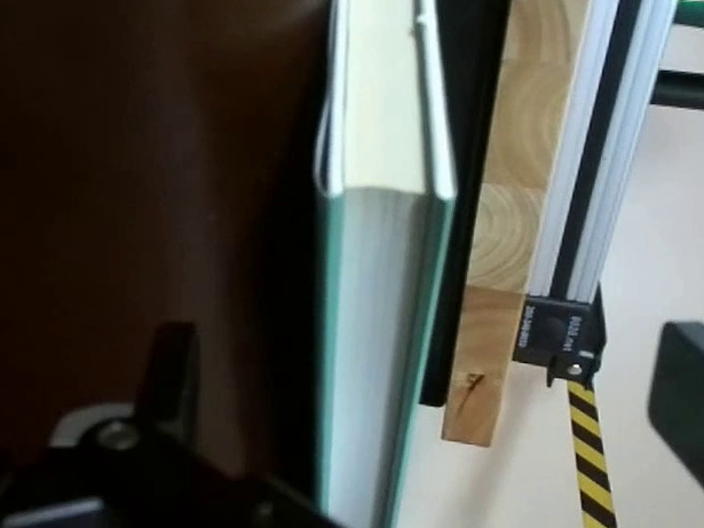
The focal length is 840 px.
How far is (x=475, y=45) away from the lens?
0.355m

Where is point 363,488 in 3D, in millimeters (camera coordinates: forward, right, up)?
(244, 3, -64)

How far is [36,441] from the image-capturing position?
0.250 m

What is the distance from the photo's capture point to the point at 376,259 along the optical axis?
0.595 ft

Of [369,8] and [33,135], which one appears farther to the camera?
[369,8]

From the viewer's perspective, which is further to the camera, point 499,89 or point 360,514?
point 499,89

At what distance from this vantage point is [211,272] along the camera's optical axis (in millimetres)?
216

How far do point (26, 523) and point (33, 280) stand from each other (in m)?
0.113

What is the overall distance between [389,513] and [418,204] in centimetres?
11.7

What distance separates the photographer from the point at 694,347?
15.2cm

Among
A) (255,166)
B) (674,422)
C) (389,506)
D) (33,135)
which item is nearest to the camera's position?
(674,422)

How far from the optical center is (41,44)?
16.6 cm

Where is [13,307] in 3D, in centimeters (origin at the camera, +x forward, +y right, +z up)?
(21.3, -8.9, -1.2)

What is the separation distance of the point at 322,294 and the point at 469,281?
0.256 m

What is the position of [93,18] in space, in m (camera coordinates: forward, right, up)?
(0.165, -0.052, 0.050)

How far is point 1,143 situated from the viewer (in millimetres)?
180

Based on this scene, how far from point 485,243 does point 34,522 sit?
0.334m

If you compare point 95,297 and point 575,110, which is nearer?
point 95,297

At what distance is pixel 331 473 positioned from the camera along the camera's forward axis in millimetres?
241

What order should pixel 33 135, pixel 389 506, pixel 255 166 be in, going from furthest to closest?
pixel 389 506, pixel 255 166, pixel 33 135

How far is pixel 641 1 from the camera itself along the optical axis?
14.26 inches

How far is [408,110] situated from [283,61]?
33 mm

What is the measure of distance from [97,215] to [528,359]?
0.327 m
